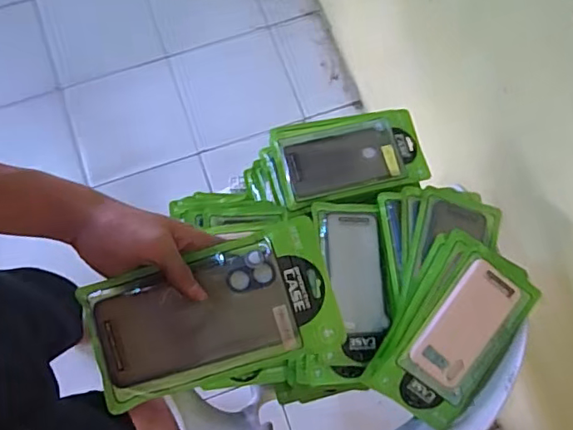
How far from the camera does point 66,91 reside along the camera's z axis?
1.501 metres

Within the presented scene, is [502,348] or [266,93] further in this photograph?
[266,93]

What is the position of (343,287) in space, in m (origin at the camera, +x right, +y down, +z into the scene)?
(0.074, 0.094, 0.704)

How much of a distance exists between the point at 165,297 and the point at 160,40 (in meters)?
1.226

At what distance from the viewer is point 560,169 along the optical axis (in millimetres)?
751

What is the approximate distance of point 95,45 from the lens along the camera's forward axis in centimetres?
152.4

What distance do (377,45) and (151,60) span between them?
0.635m

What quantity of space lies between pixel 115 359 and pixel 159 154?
1.069 meters

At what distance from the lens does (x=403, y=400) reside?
0.651m

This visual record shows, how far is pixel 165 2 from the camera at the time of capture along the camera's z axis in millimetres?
1556

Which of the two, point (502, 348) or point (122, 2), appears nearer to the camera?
point (502, 348)

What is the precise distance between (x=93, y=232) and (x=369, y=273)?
0.399 metres

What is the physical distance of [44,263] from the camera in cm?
92.5

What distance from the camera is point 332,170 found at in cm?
75.0

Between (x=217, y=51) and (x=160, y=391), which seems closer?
(x=160, y=391)

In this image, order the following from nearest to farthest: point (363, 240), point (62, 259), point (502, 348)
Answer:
point (502, 348), point (363, 240), point (62, 259)

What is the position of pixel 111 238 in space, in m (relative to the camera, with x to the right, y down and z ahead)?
(-0.134, 0.018, 0.417)

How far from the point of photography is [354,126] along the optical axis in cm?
77.4

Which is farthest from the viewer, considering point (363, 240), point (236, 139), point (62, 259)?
point (236, 139)

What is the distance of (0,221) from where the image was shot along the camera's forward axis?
40.9 cm

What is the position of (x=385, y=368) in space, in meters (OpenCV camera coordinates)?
(0.118, 0.182, 0.647)

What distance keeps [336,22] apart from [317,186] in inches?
35.18

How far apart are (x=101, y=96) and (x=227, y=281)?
1.216 metres
